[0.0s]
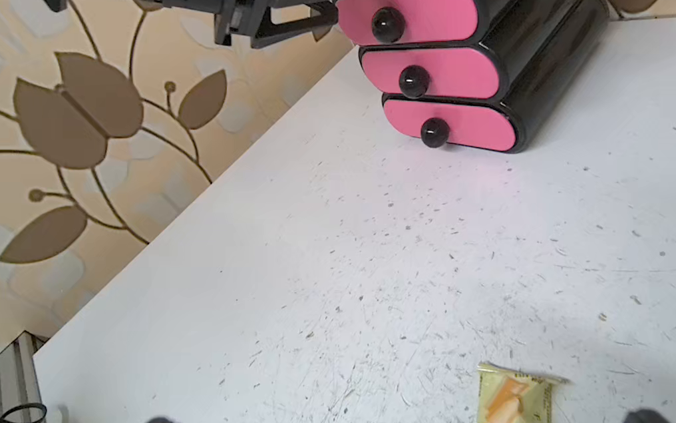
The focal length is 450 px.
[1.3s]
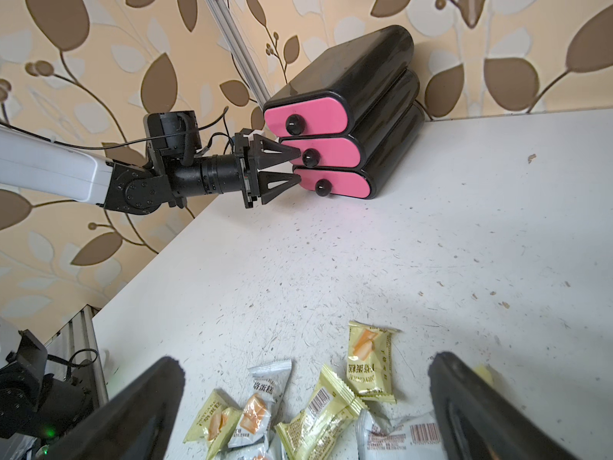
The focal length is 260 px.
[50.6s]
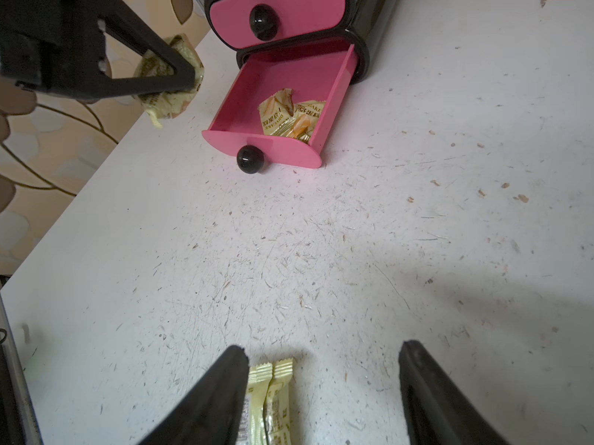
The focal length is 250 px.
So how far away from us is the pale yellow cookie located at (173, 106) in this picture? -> Approximately 8.7 inches.
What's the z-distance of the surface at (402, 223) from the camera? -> I'd say 8.0 inches.
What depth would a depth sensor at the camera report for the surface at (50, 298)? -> Looks like 16.0 inches.
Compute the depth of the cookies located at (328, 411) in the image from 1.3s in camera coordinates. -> 9.5 inches from the camera.
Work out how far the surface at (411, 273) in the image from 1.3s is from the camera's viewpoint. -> I'd say 12.8 inches.
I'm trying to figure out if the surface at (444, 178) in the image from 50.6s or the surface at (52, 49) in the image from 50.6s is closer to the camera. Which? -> Looks like the surface at (52, 49) in the image from 50.6s.
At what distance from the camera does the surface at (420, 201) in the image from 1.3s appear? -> Roughly 15.6 inches from the viewpoint.
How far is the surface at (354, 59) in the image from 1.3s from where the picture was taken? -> Approximately 15.3 inches.
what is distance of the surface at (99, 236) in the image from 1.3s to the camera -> Approximately 24.5 inches.
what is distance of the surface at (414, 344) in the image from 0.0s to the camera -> 13.8 inches from the camera.
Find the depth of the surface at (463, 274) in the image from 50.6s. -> Estimated at 6.6 inches.
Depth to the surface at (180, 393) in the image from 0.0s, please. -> The surface at (180, 393) in the image from 0.0s sits about 18.1 inches away.
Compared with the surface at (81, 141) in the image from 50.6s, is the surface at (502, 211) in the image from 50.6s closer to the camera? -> yes
